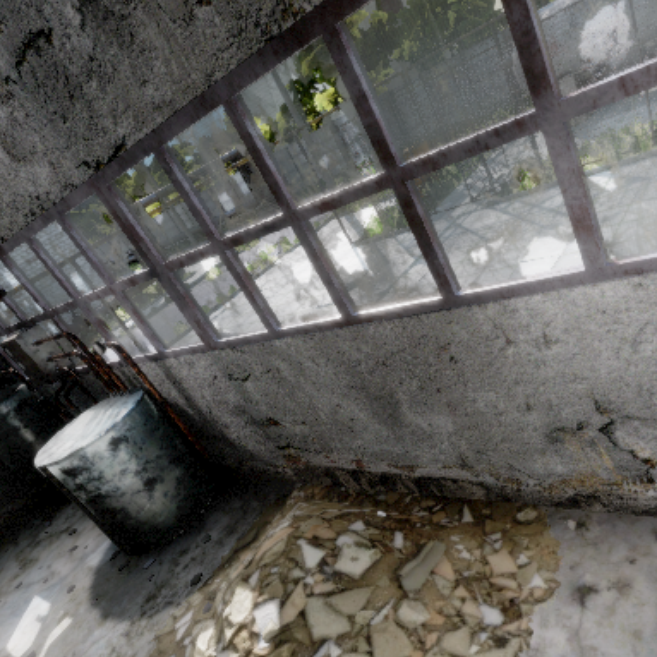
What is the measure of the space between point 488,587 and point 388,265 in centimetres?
1309

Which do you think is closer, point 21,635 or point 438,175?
point 21,635

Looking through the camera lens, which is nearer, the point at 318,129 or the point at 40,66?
the point at 40,66

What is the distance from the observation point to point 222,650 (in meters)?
5.73

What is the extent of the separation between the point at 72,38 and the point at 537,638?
7.02 meters

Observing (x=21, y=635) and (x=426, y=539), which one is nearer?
(x=426, y=539)

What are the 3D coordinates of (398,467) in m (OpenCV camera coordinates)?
(0.93, 1.81, 6.87)

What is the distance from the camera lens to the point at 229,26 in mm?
4710

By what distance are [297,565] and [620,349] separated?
3.92 m

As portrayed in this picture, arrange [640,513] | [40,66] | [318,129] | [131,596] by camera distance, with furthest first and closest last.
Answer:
1. [318,129]
2. [131,596]
3. [40,66]
4. [640,513]

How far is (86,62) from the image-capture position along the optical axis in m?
5.93

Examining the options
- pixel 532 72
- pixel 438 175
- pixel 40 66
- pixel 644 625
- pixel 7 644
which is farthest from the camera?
pixel 438 175

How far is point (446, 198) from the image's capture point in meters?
21.3

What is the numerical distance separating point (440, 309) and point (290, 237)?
27.1 metres

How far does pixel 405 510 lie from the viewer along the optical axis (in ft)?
22.3

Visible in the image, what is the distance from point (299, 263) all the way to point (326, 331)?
18.5 metres

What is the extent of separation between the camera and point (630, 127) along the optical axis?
16.0 m

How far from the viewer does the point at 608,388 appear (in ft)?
14.4

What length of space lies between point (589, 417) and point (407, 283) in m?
10.4

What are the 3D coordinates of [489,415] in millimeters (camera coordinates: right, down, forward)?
(1668, 907, 5399)

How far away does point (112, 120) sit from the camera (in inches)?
244

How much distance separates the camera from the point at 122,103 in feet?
19.6

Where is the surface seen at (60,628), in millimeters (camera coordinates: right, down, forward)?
(-4145, 4738, 8620)
